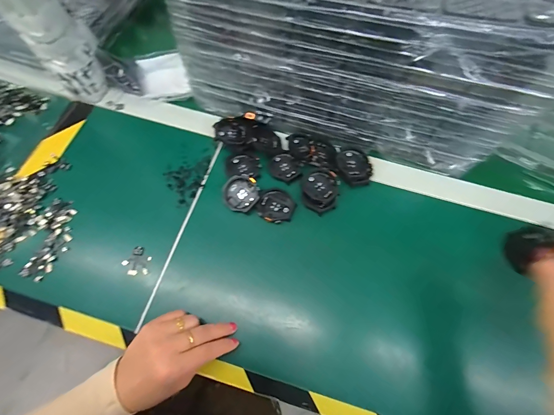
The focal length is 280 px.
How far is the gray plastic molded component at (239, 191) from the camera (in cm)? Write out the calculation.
Endpoints: (242, 174), (242, 213)
Physical size: about 5.3 cm
Size in pixels = 213 - 174 = 39 px
Distance from the camera = focal length * physical size / size in pixels = 280 * 5.3 / 39 = 38.1 cm
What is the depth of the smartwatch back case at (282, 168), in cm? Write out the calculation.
Endpoints: (268, 168), (300, 168)
Physical size: about 4.7 cm
Size in pixels = 300 - 268 = 32 px
Distance from the camera = focal length * physical size / size in pixels = 280 * 4.7 / 32 = 41.1 cm
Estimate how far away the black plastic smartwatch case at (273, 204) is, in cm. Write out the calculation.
Endpoints: (256, 206), (296, 206)
Physical size: about 5.5 cm
Size in pixels = 296 - 256 = 40 px
Distance from the camera = focal length * physical size / size in pixels = 280 * 5.5 / 40 = 38.5 cm
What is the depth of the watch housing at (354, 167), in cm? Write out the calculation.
Endpoints: (353, 147), (353, 186)
Physical size: about 5.6 cm
Size in pixels = 186 - 147 = 39 px
Distance from the camera = focal length * physical size / size in pixels = 280 * 5.6 / 39 = 40.2 cm
